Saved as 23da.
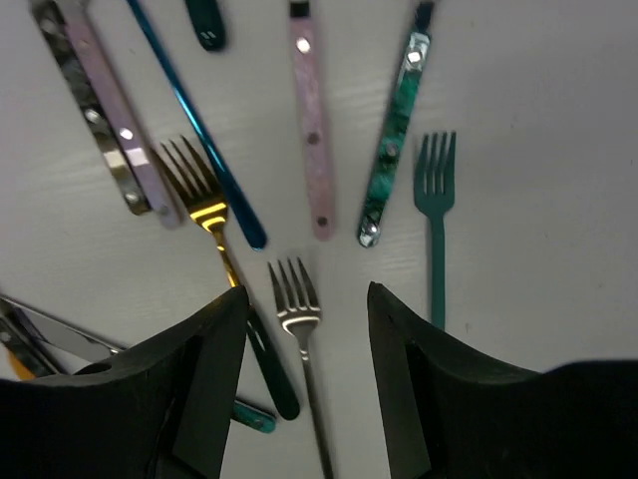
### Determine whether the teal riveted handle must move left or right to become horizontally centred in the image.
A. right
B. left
A.

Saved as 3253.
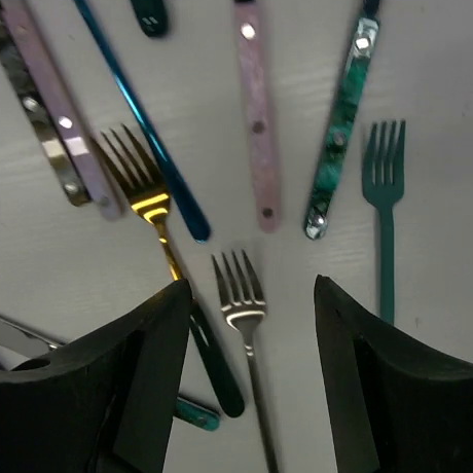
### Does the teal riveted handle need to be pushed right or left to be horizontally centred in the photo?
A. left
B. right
B.

